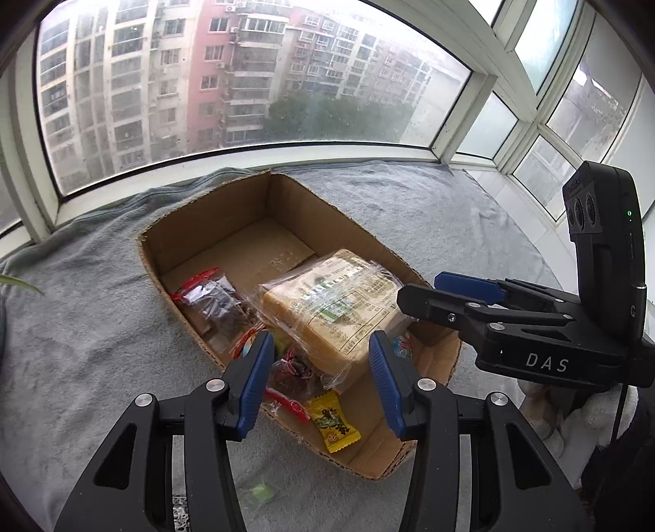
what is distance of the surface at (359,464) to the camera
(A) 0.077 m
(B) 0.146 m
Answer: B
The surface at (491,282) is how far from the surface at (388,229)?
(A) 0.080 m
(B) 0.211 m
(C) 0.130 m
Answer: B
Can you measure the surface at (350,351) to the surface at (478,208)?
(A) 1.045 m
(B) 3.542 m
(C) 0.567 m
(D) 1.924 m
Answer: C
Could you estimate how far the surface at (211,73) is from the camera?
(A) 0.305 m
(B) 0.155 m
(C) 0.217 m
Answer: C
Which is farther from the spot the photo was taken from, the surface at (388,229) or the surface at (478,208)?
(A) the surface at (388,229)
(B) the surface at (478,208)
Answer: B
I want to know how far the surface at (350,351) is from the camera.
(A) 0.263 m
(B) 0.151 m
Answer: B
